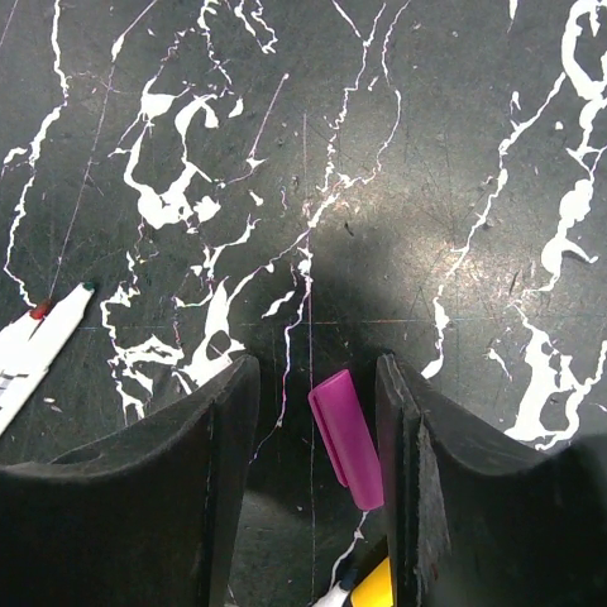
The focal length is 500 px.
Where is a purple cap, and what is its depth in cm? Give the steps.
Position in the image: (335, 405)
Endpoints: (326, 380), (369, 508)
Size in pixels = √((369 − 326)² + (508 − 380)²) = 135 px
True size ≈ 4.2 cm
Depth = focal length × true size ÷ size in pixels = 500 × 4.2 ÷ 135 = 15.6 cm
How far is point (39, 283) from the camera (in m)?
0.153
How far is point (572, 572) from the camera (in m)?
0.044
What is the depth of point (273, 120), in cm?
14.6
